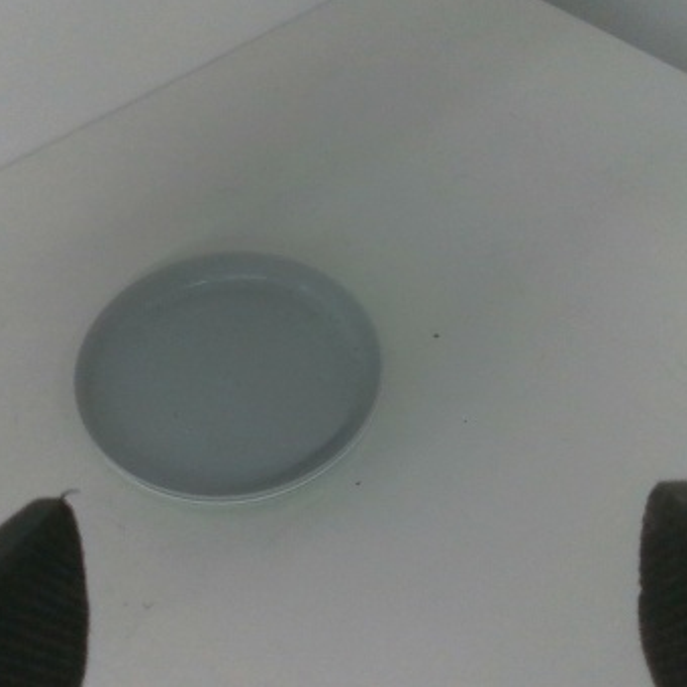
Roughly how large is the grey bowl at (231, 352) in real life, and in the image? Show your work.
Physical span ≈ 19.1 cm
Edge pixels: (75, 376), (378, 376)
Span in the image = 378 − 75 = 303 px
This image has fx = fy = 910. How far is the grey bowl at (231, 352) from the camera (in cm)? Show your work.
Distance from the camera = focal length × physical span / span in the image = 910 × 19.1 / 303 = 57.4 cm
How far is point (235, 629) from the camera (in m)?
0.481
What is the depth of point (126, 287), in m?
0.619
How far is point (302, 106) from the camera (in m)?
0.773
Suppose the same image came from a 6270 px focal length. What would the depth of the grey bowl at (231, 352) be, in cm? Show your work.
Distance from the camera = focal length × physical span / span in the image = 6270 × 19.1 / 303 = 395.2 cm
